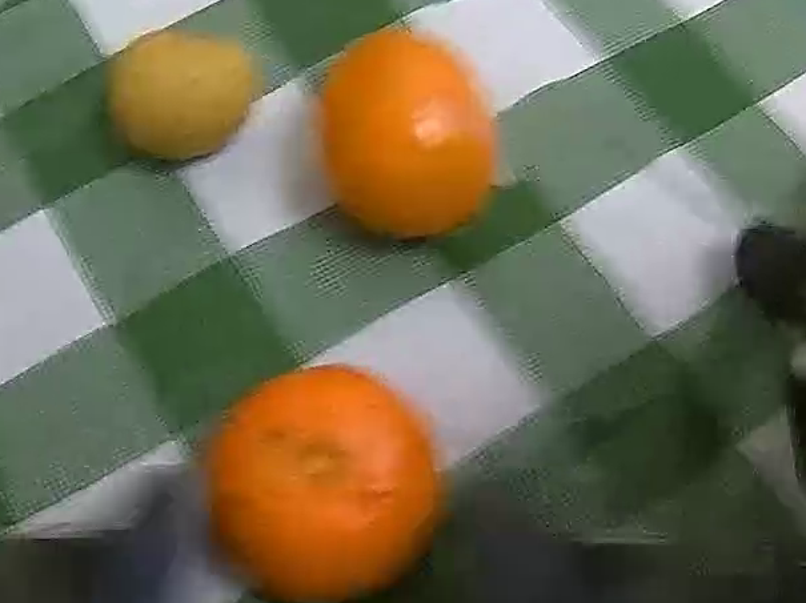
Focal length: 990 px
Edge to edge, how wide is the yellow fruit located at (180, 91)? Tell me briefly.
2.9 cm, roughly.
